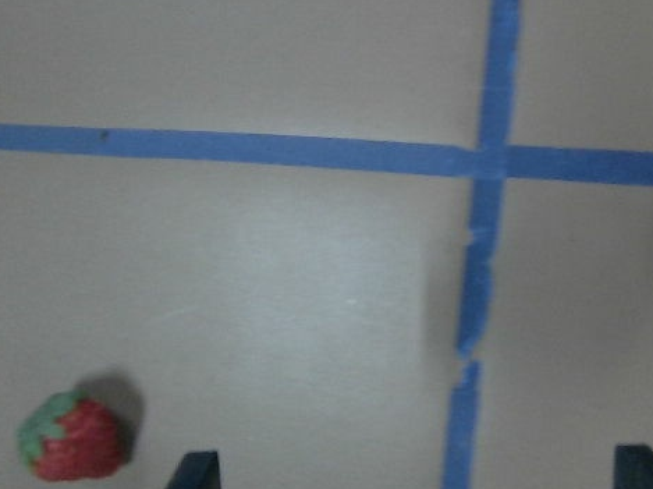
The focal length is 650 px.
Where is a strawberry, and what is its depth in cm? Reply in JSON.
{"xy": [70, 440], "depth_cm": 23.2}
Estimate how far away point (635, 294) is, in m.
0.196
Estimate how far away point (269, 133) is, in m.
0.218
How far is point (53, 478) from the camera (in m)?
0.234
